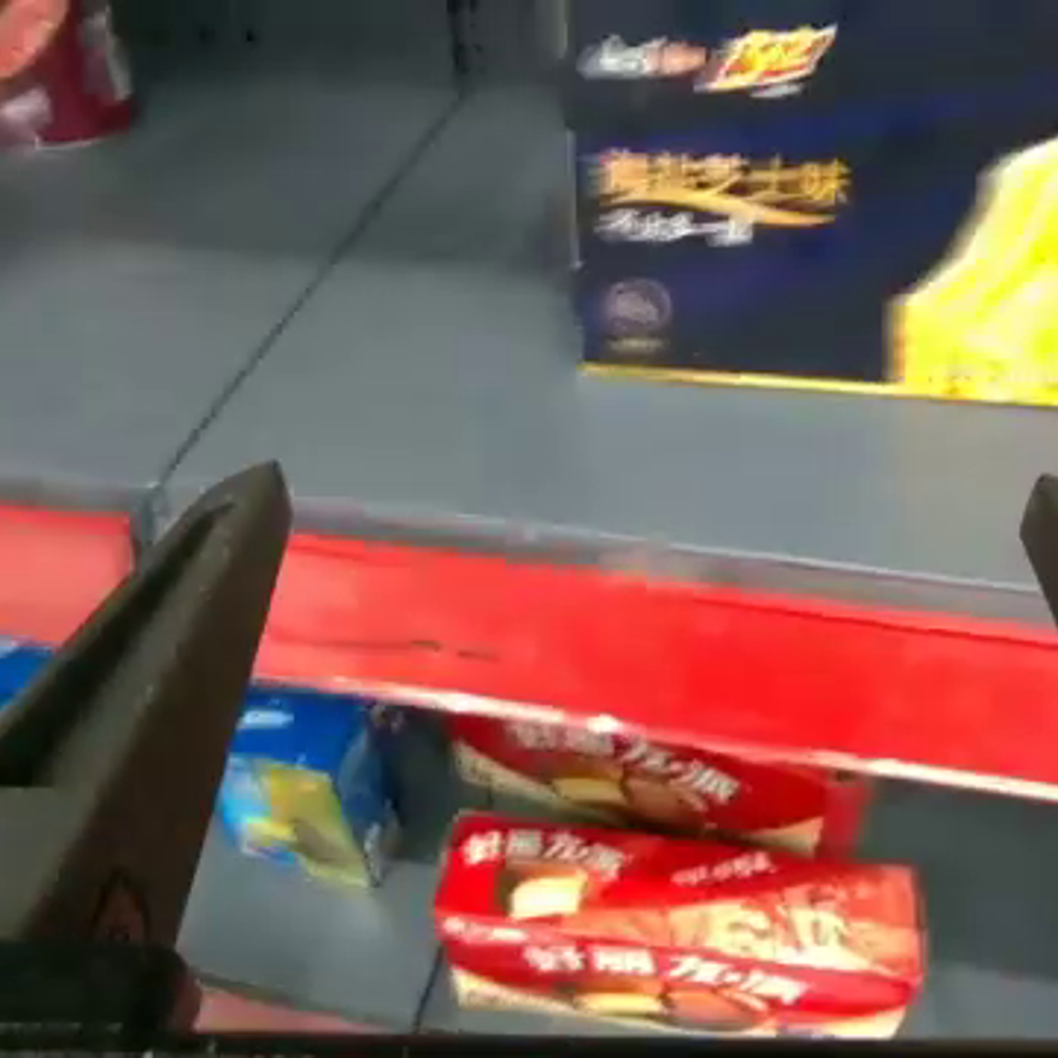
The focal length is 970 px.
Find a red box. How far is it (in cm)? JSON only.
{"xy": [648, 930], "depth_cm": 48.4}
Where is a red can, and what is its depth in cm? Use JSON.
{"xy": [33, 57], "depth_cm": 38.0}
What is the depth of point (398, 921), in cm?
59.1
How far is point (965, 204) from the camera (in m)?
0.227
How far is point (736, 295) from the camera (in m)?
0.255
